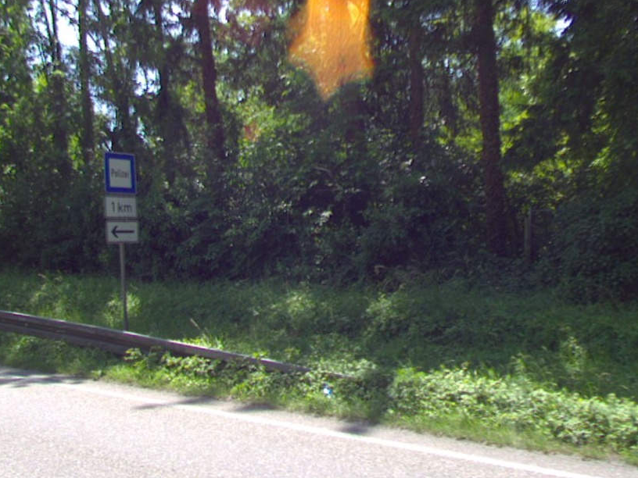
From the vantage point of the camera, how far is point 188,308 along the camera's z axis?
1366 cm

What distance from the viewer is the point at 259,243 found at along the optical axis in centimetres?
1492

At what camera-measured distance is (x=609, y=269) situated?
428 inches

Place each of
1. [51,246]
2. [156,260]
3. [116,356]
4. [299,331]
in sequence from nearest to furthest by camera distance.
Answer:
[116,356] < [299,331] < [156,260] < [51,246]

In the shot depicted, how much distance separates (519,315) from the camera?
10.2 m

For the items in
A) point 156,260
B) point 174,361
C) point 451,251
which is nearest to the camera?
point 174,361

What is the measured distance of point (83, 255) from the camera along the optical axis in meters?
19.2

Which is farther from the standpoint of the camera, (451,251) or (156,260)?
(156,260)

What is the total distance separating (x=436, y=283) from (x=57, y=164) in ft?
36.6

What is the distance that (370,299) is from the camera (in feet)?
39.2

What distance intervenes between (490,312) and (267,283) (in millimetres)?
4987

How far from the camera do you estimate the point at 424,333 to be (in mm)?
10570

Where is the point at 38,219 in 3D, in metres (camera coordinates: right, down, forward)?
(-7.18, -0.49, 19.39)

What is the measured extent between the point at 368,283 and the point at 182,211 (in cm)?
472

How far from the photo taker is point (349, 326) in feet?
37.5

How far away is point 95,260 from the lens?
18698 millimetres

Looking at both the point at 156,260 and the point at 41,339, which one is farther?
the point at 156,260

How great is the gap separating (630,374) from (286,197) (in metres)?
9.03

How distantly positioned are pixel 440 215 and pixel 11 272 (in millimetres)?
11702

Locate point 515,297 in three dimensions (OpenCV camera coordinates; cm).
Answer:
(294, 86, 1205)

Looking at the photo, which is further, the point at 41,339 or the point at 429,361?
the point at 41,339

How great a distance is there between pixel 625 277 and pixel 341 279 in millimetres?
4819

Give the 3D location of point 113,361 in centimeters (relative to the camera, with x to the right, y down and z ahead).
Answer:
(-272, 157, 1011)
